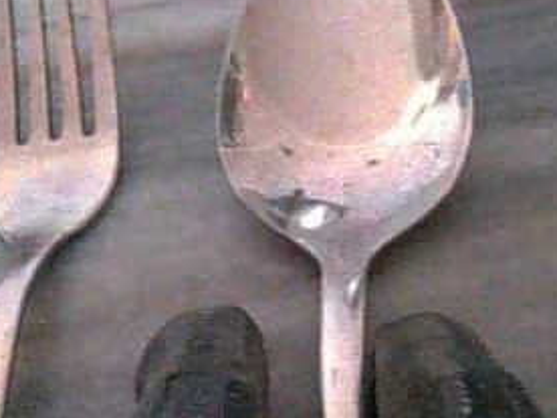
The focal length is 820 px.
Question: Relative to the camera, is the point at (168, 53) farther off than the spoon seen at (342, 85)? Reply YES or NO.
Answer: YES

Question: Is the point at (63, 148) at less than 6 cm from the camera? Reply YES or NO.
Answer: NO

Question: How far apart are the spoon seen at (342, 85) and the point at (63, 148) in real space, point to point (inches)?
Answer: 1.9 in

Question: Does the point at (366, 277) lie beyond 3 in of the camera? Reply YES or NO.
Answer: YES

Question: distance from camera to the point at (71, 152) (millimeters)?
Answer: 139 mm

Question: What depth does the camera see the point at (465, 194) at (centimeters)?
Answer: 12.1 cm

